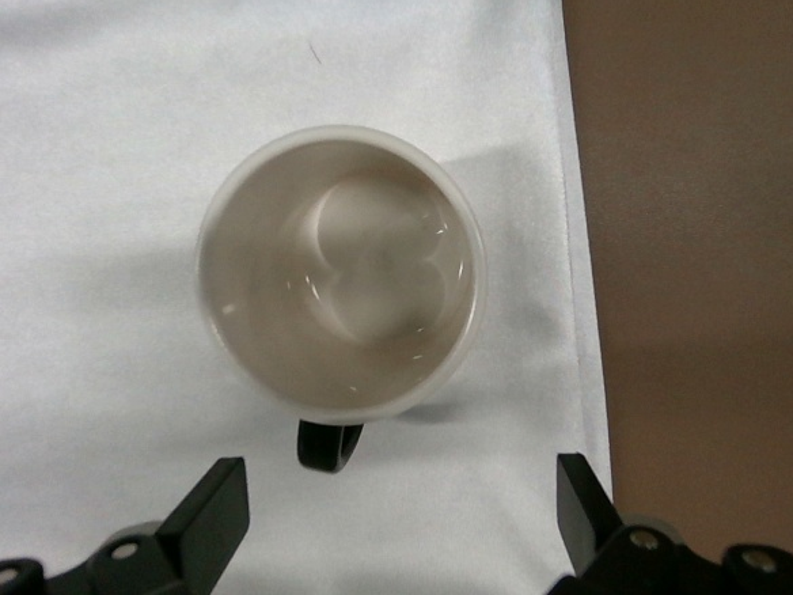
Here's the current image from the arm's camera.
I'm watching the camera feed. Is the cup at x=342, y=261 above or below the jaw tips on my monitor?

Above.

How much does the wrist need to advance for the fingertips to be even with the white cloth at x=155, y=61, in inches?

4.2 in.

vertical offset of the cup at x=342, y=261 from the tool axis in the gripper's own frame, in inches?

Up: 2.1 in.

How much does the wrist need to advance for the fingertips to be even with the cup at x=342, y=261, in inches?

3.7 in.

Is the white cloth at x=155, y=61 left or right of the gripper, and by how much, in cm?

Left: 12.5 cm.

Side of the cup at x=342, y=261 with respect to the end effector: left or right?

Left.

